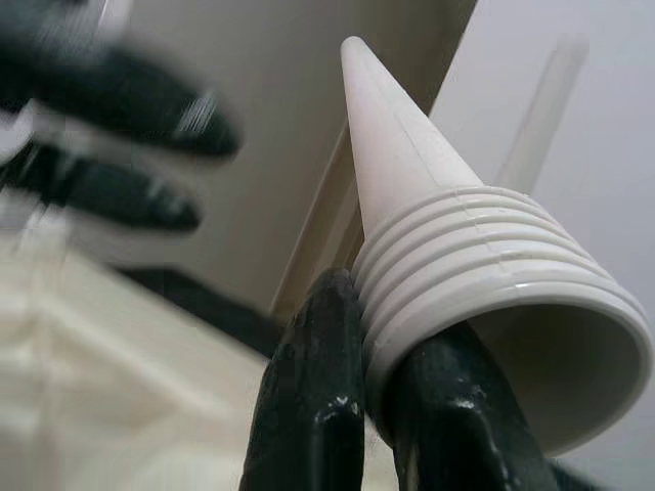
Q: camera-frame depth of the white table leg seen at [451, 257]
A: 0.064 m
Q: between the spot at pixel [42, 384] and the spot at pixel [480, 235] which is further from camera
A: The spot at pixel [42, 384]
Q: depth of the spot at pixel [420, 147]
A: 0.110 m
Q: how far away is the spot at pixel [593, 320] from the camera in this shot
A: 0.070 m
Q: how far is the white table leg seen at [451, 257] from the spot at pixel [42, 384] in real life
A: 0.336 m
